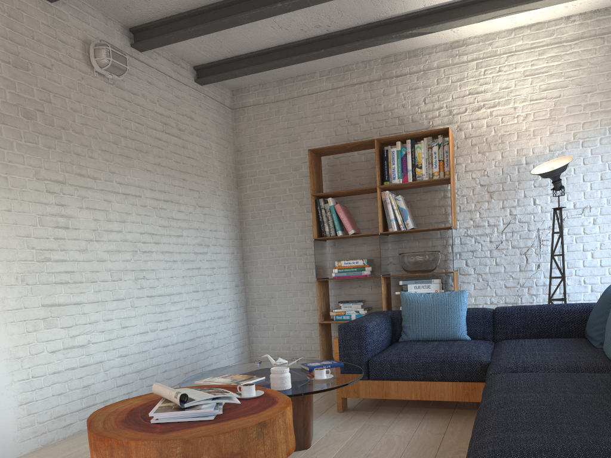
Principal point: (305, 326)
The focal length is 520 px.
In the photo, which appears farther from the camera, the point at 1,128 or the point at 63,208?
the point at 63,208

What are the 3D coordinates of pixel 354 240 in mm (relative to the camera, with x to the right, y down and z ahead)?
(507, -878, 5354)

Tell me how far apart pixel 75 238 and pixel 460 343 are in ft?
9.31

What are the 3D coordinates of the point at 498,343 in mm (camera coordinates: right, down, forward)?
(1432, 133, 3858)

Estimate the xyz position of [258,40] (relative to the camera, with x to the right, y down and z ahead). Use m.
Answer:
(-0.41, -2.49, 4.53)

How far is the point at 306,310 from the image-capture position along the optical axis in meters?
5.65

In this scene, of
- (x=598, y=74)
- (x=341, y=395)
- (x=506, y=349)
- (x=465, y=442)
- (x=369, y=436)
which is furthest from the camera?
(x=598, y=74)

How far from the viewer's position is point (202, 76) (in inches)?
198

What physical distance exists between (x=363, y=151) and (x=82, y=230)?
2.86 meters

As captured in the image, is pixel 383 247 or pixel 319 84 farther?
pixel 319 84

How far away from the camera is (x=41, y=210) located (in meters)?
3.36

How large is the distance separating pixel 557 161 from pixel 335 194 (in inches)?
76.5

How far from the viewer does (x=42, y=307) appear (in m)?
3.35

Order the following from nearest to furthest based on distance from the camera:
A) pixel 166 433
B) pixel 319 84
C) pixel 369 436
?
pixel 166 433
pixel 369 436
pixel 319 84

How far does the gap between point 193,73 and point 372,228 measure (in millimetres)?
2283

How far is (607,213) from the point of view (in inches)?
177

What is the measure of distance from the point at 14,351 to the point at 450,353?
275cm

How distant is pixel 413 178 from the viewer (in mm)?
4740

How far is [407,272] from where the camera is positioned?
4927mm

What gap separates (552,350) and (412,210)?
2.29 metres

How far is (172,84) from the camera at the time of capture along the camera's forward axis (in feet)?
15.4

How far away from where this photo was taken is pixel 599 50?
4.37 m

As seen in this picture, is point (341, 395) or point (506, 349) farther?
point (341, 395)
